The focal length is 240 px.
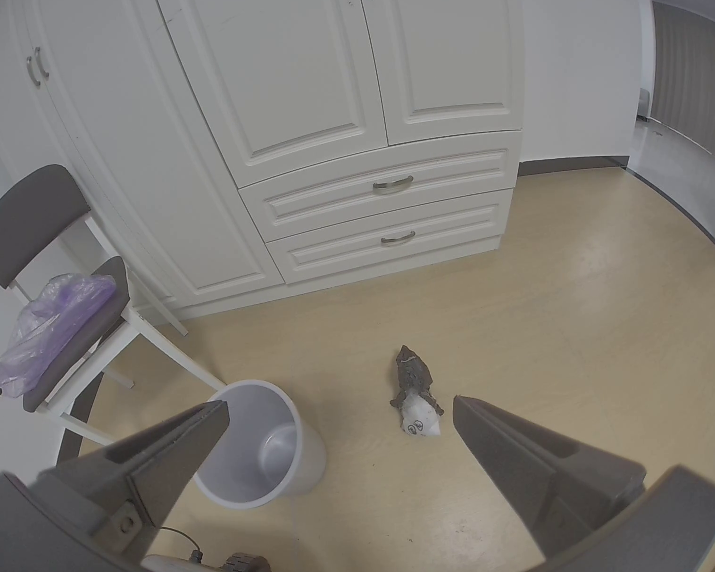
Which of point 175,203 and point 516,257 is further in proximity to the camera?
point 516,257

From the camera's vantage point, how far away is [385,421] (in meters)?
0.552

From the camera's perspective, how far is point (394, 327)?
28.98 inches

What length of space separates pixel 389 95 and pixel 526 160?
46.54 inches

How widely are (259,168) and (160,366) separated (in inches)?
32.92

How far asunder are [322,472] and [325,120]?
2.605 feet

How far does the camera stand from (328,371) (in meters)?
0.672

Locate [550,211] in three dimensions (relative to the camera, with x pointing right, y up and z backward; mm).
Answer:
(925, 346, -979)

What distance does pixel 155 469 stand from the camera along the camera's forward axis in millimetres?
41

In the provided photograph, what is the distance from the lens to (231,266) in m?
0.738

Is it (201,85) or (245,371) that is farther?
(245,371)

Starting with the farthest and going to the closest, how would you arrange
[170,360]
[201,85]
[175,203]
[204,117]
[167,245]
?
[170,360]
[167,245]
[175,203]
[204,117]
[201,85]

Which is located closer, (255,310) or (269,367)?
(269,367)

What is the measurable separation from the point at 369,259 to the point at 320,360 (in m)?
0.355

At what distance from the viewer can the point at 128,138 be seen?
1.279 ft

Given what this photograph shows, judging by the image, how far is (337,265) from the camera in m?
0.804

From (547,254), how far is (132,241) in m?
1.470

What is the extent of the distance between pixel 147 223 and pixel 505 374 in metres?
1.092

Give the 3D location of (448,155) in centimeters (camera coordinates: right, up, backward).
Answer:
(24.4, 34.0, -58.3)

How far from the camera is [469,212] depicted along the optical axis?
0.723 metres

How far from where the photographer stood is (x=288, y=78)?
16.07 inches

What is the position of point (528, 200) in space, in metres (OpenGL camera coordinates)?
(0.866, 0.422, -1.063)

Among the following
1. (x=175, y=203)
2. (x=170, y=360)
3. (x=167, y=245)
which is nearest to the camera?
(x=175, y=203)
